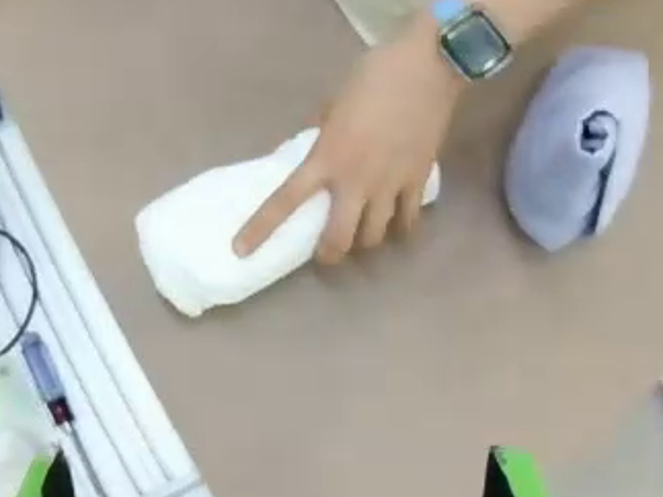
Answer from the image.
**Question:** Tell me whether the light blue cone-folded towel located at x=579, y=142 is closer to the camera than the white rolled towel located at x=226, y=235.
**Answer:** yes

